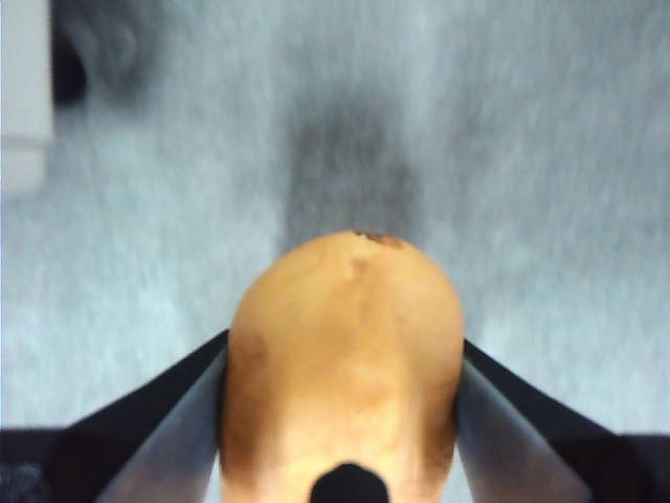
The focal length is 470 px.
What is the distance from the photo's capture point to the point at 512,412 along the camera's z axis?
7.7cm

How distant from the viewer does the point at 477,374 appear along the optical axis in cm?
9.3

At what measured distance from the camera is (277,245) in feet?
0.505

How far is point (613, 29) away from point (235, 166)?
11.6 centimetres

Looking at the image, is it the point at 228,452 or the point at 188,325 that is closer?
the point at 228,452

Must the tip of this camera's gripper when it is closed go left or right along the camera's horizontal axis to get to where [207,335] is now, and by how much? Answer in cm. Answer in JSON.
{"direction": "left", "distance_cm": 4.7}

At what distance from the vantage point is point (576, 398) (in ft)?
0.506

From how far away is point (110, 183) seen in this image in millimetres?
156

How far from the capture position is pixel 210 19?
14.1 centimetres

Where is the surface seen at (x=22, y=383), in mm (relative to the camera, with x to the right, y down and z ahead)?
(-120, 50, 177)

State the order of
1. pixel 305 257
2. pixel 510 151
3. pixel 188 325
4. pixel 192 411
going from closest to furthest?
1. pixel 192 411
2. pixel 305 257
3. pixel 510 151
4. pixel 188 325

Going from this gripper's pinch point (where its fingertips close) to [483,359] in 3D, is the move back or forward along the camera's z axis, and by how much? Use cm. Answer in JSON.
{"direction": "back", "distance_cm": 3.3}

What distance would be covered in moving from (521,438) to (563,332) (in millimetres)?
94

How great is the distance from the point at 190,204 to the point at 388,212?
0.065 metres

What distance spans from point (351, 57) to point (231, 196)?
0.056 metres

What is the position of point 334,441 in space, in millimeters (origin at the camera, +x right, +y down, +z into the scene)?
(-2, 34, 83)

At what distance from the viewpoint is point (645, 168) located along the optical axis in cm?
13.6

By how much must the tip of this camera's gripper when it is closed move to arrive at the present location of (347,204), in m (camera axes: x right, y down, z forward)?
(0.001, -0.040, 0.015)

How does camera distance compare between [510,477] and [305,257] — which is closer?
[510,477]

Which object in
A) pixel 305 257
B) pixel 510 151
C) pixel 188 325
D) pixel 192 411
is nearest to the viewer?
pixel 192 411

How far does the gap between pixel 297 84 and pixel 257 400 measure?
95 millimetres

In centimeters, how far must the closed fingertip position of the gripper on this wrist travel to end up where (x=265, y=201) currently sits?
5.1

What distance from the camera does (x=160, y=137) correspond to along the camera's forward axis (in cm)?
15.0

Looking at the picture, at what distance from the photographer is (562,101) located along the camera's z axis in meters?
0.135

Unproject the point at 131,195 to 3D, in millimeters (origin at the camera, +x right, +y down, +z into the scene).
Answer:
(-70, -18, 156)

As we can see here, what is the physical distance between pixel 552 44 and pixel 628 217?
0.055m
